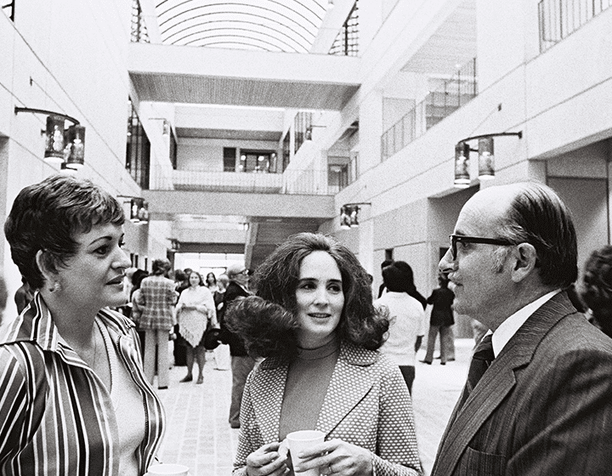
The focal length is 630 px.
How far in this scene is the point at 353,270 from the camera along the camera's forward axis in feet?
7.33

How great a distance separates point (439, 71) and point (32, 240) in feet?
57.0

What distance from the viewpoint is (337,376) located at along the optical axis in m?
2.09

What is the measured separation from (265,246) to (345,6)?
1101 cm

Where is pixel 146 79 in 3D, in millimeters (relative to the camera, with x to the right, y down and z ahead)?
(-5154, -5127, 20469)

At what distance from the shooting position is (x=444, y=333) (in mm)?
12094

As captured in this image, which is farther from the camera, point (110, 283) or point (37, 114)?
point (37, 114)

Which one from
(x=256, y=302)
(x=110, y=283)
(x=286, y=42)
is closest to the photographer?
(x=110, y=283)

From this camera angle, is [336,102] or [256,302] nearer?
[256,302]

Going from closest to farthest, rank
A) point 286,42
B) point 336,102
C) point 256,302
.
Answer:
1. point 256,302
2. point 336,102
3. point 286,42

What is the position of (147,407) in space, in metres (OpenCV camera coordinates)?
(-0.48, 0.52, 1.93)

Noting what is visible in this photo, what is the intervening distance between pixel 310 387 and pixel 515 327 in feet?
2.67

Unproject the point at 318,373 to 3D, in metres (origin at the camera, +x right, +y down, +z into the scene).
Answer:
(0.04, 0.46, 2.16)

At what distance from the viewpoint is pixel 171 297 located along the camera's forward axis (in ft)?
28.0

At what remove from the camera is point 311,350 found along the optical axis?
2.22m

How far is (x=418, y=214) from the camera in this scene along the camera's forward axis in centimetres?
1525

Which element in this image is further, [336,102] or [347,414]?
[336,102]

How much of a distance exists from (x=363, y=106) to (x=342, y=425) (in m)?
18.5

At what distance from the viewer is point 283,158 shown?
42.1 meters

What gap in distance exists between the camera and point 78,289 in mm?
1798

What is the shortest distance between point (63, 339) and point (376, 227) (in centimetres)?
1715

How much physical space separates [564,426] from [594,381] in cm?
11

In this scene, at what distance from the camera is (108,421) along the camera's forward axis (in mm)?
1712
